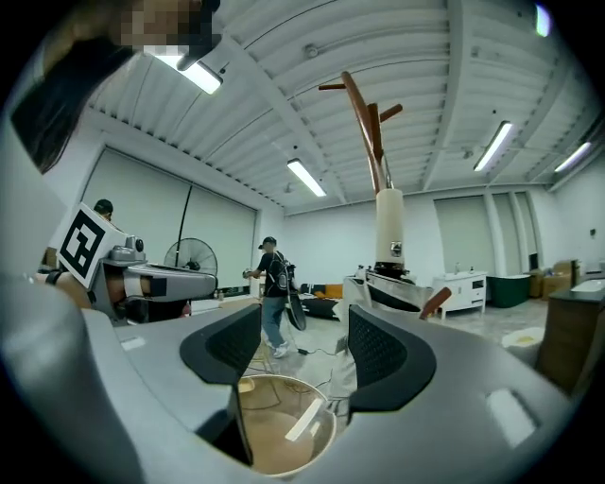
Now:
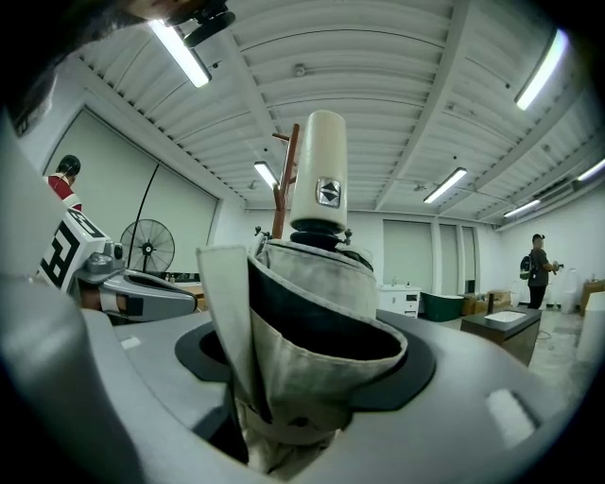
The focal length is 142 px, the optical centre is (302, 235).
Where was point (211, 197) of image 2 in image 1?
[249, 209]
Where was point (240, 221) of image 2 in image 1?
[281, 229]
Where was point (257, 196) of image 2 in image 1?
[295, 199]
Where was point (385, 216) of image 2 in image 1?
[435, 196]
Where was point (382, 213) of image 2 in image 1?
[431, 192]
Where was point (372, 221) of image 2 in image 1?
[423, 204]
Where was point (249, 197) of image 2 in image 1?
[286, 202]
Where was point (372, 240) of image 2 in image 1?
[427, 226]
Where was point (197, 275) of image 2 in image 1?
[246, 288]
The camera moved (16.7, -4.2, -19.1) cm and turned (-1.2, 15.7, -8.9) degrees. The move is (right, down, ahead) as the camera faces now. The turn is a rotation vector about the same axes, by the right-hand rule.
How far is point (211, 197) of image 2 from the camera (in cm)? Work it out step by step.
In image 1: (249, 209)
Lens distortion: too large to triangulate
Depth ~ 314.8 cm
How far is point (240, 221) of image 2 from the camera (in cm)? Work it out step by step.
In image 1: (281, 229)
Lens distortion: small
Without the rotation = (281, 229) rotated by (1.2, -15.7, 8.9) degrees = (240, 219)
Shift in y = 219 - 221 = -2 px, too small to triangulate
Depth ~ 402.9 cm
